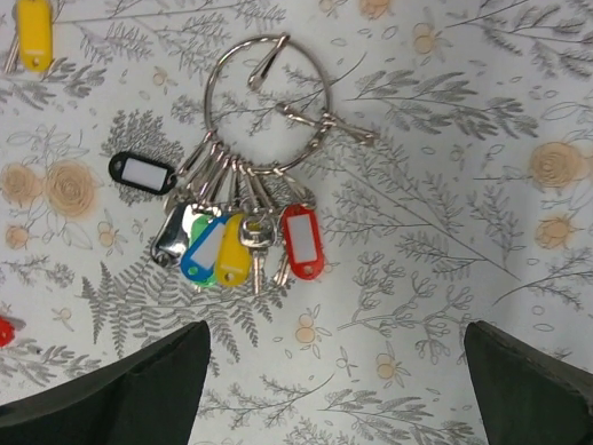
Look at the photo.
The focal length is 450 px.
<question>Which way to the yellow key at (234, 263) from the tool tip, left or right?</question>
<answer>left</answer>
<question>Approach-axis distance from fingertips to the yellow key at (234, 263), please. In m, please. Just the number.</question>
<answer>0.111</answer>
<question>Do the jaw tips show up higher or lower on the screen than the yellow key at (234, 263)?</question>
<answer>lower</answer>
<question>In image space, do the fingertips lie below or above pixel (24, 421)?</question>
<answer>above</answer>
